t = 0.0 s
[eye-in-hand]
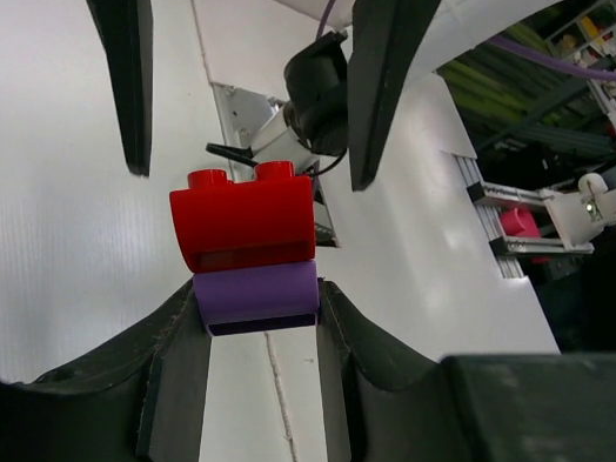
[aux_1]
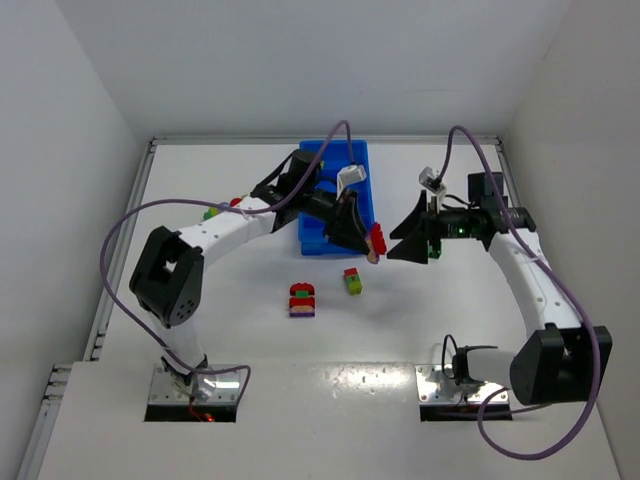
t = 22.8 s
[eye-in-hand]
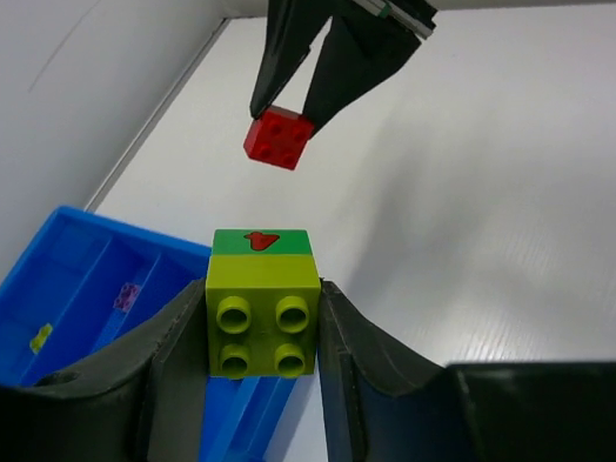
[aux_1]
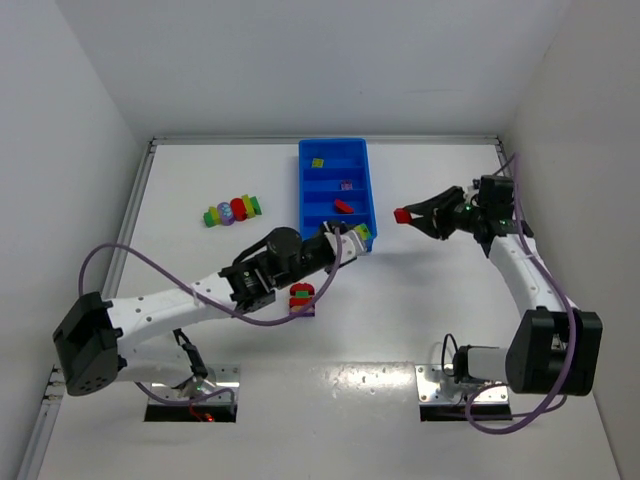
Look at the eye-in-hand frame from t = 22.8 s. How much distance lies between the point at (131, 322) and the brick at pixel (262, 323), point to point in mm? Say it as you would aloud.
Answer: three hundred fifty-five millimetres
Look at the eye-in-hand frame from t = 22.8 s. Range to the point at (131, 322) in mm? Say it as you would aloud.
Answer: four hundred thirty-eight millimetres
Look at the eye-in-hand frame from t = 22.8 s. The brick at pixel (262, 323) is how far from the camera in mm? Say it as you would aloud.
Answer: one hundred twenty-seven millimetres
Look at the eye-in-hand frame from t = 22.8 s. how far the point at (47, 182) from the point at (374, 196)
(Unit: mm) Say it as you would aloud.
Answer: four hundred seventy-four millimetres
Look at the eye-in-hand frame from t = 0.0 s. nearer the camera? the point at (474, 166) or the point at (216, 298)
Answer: the point at (216, 298)
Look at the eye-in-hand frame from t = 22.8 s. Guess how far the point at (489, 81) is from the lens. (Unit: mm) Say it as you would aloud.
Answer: five hundred six millimetres
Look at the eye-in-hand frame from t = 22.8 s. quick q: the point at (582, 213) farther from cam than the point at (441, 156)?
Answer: no
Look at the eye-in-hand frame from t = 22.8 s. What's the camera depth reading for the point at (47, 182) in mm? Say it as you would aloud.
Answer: six hundred forty-three millimetres
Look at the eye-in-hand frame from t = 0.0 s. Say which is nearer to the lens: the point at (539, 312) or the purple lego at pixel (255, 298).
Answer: the purple lego at pixel (255, 298)
